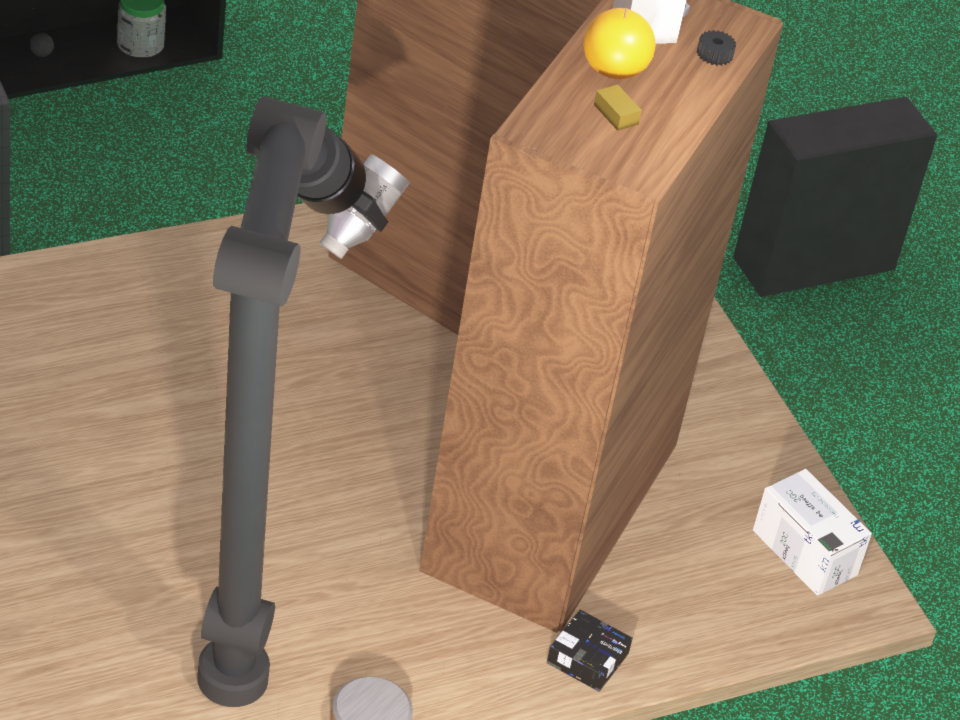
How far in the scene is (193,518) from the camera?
298.0 centimetres

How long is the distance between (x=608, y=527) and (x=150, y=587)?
1.683 ft

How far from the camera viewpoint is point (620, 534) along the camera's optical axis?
119.61 inches

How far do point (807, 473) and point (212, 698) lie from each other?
0.748 m

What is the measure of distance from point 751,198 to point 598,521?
5.841ft

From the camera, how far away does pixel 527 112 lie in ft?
8.414

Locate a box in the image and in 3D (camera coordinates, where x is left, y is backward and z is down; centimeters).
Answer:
[589,650], at (-12.0, -287.4, 31.7)

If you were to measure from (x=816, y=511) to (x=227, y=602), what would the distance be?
0.719m

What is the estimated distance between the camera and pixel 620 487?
9.559ft

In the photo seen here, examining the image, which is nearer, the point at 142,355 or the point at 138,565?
the point at 138,565

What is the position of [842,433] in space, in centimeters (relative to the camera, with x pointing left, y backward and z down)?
(-60.4, -438.2, 12.2)

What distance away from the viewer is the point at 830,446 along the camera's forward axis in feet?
14.292

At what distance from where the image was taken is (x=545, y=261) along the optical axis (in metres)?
2.594

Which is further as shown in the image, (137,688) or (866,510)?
(866,510)

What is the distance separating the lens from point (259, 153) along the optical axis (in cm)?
248.2

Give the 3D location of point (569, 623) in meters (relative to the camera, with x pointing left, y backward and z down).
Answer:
(-0.099, -2.898, 0.290)

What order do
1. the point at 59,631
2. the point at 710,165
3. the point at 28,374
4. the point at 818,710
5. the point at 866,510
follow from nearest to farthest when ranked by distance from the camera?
1. the point at 710,165
2. the point at 59,631
3. the point at 28,374
4. the point at 818,710
5. the point at 866,510

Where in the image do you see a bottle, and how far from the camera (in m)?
[354,222], 2.791 m

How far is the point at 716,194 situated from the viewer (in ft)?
9.033
